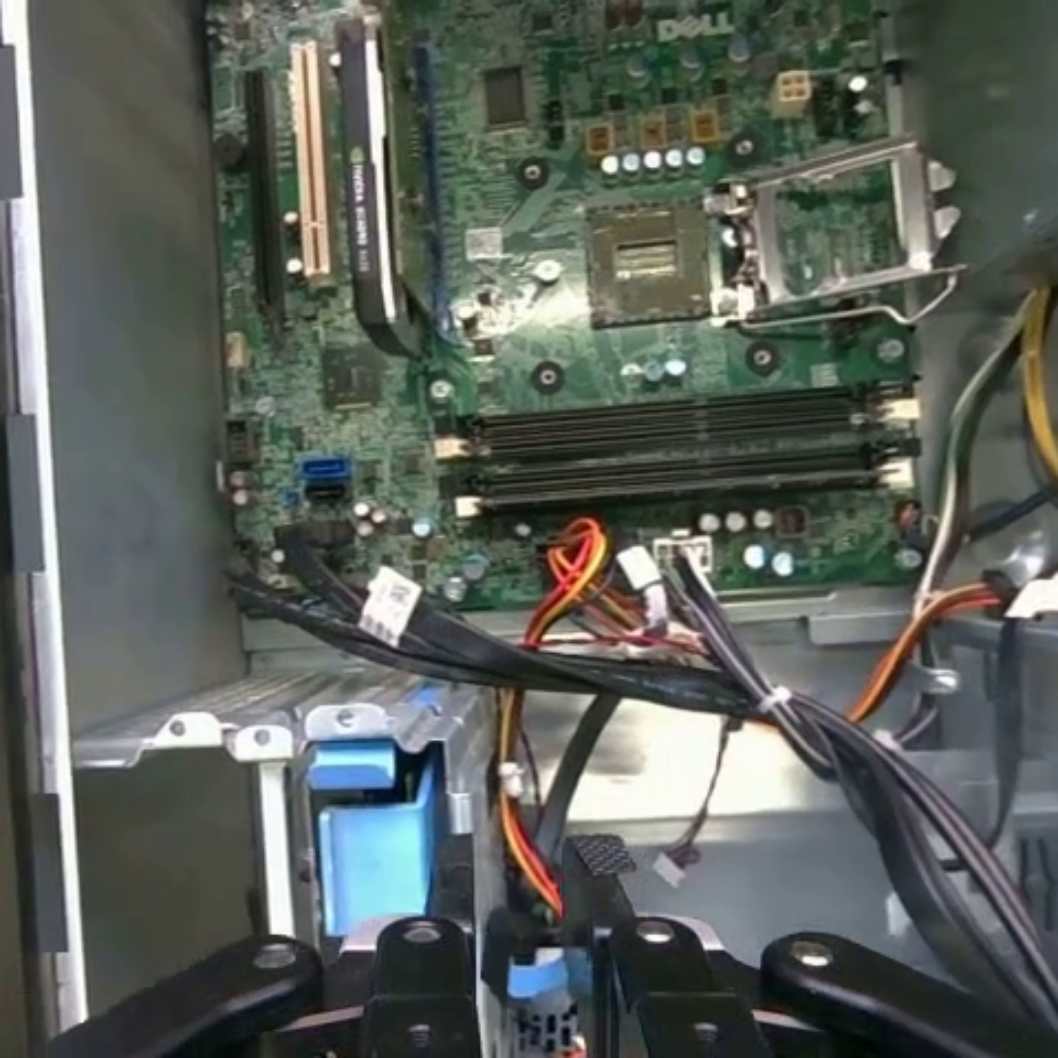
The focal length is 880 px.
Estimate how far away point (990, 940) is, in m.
0.196
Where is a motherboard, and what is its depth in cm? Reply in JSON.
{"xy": [494, 203], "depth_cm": 31.7}
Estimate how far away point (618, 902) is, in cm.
13.2
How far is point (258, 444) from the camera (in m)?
0.324
